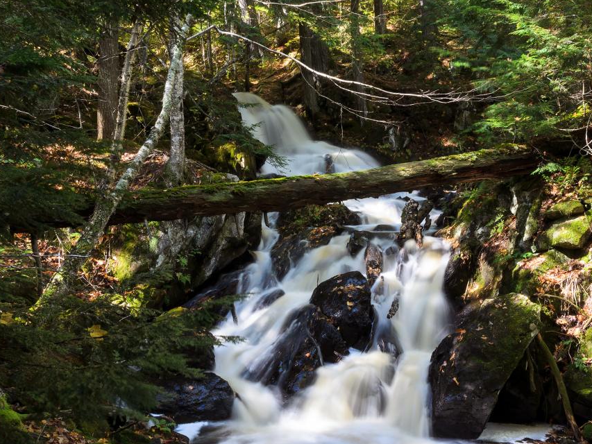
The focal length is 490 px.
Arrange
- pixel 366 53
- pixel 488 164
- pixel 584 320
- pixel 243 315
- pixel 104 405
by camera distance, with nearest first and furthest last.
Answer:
pixel 104 405 < pixel 584 320 < pixel 488 164 < pixel 243 315 < pixel 366 53

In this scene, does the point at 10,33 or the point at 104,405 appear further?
the point at 10,33

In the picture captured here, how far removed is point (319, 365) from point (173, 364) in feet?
19.8

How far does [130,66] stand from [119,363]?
6.56 metres

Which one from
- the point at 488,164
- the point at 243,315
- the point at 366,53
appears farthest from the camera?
the point at 366,53

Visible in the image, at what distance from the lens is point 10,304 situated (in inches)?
133

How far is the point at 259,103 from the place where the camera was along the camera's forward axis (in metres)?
16.4

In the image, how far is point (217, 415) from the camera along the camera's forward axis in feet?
24.6

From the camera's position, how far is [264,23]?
21925 mm

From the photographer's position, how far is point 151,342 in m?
2.76

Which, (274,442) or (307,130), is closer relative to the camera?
(274,442)

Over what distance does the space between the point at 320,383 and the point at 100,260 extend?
4649mm

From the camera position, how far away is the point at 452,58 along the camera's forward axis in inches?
524

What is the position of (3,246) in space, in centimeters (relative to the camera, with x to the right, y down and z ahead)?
(-368, 31, 641)

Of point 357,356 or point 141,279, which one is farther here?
point 357,356

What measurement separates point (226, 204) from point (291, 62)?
12639mm

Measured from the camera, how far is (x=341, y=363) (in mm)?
8253

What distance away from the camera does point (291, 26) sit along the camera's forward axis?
64.4 ft

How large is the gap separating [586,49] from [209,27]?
578 centimetres

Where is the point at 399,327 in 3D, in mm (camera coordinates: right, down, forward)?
(1878, 1918, 8808)

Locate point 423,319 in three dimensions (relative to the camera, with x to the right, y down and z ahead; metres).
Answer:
(2.32, 1.78, 8.84)

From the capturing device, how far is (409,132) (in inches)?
602

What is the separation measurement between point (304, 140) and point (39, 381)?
538 inches
